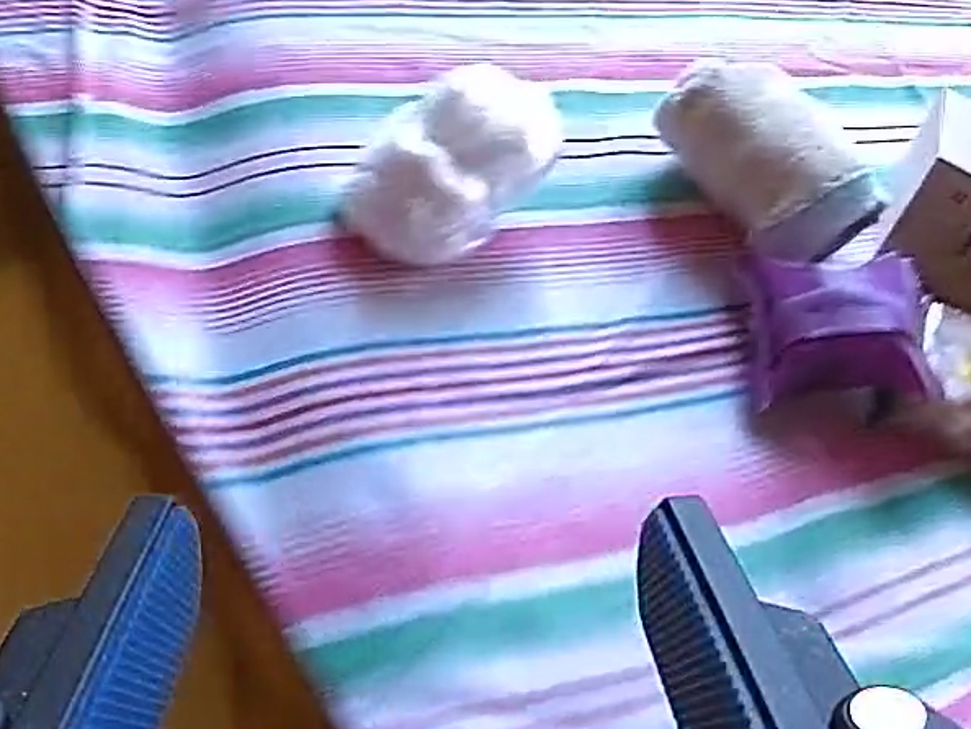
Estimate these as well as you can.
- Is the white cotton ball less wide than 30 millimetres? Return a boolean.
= false
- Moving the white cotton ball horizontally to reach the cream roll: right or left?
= right
